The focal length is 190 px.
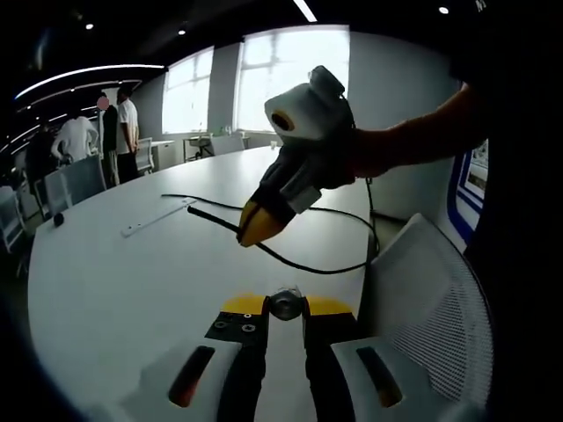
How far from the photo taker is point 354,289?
1.052ft

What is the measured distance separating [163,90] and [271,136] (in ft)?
11.51

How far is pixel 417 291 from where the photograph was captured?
21.4cm

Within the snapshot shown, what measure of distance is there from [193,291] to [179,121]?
168.70 inches

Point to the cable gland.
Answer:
[285, 302]

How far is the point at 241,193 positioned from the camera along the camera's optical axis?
0.70m

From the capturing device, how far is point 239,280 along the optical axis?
0.33m

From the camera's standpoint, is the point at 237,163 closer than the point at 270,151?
Yes

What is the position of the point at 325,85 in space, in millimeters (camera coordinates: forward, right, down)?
(137, 38, -116)

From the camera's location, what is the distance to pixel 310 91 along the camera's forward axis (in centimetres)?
14.6

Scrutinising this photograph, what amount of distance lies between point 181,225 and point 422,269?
0.57 meters

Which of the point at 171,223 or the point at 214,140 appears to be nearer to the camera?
the point at 171,223

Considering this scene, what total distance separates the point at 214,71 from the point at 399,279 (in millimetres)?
3771

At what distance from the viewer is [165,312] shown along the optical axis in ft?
0.75

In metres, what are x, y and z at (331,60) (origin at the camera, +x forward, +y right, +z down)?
(1.810, 0.630, -2.055)

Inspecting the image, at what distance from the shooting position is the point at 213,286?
302 mm

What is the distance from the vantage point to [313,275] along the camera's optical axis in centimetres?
35.3

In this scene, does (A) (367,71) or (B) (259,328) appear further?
(A) (367,71)
